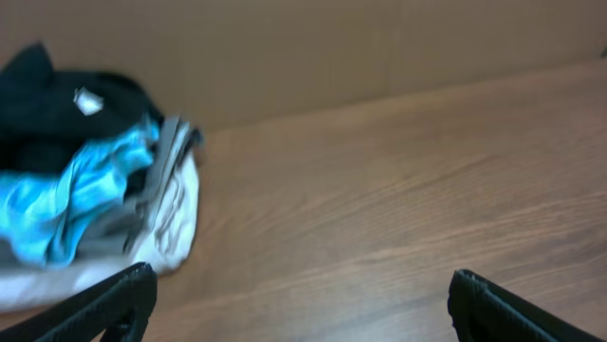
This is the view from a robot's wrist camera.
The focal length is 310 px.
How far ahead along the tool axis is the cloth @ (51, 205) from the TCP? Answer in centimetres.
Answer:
~18.8 cm
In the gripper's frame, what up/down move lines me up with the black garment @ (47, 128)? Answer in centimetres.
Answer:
2.3 cm down
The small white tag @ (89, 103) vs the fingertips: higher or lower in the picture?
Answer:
higher
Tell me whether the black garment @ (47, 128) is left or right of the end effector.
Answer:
left
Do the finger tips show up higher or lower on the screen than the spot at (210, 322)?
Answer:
higher
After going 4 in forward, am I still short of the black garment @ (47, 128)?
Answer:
yes
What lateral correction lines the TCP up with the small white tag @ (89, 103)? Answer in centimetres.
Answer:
24.3 cm to the left
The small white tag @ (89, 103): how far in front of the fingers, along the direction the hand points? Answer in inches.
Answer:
~10.7 in
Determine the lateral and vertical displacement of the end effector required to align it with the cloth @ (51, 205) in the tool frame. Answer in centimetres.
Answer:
25.3 cm to the left, then 9.3 cm down
